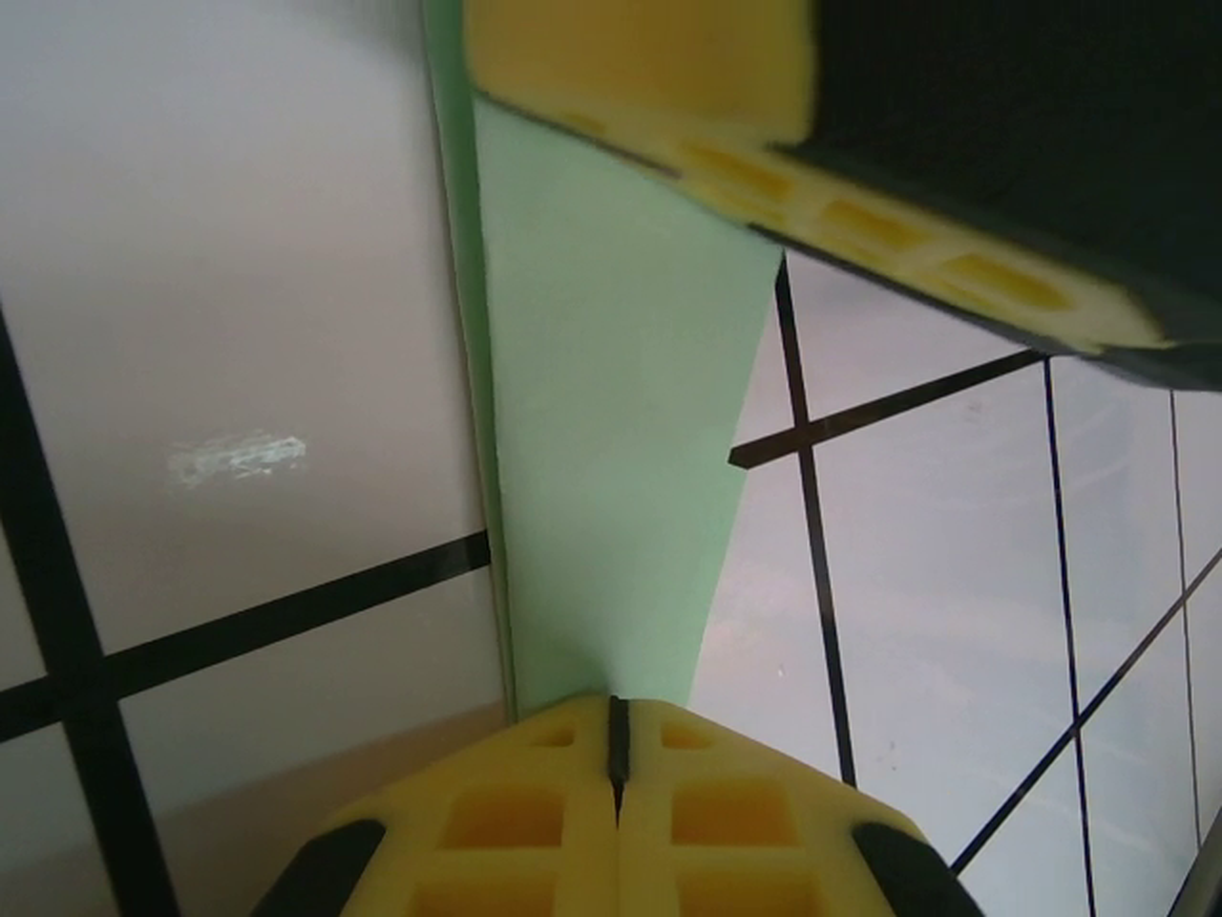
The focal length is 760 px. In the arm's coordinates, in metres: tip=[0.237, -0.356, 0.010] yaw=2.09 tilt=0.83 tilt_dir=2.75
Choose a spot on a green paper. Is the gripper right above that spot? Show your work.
Green paper: at (611, 440)
Where the gripper would land: (595, 728)
Offset right in the picture ≈ 0.002 m
Offset up in the picture ≈ 0.037 m
Picture right, in the arm's axes = (cos(yaw), sin(yaw)) = (cos(2.09), sin(2.09)) = (-0.496, 0.868)
Picture up, in the arm's axes = (-sin(yaw), cos(yaw)) = (-0.868, -0.496)
Move = offset right × picture right + offset up × picture up = 0.002 × (-0.496, 0.868) + 0.037 × (-0.868, -0.496) = (-0.033, -0.017) m
Target = tip + move = (0.237, -0.356) + (-0.033, -0.017) = (0.204, -0.373) m
Distance to move = √((-0.033)² + (-0.017)²) = 0.037 m
Lined up (within 0.02 m)? 0.037 ≥ 0.02, so no
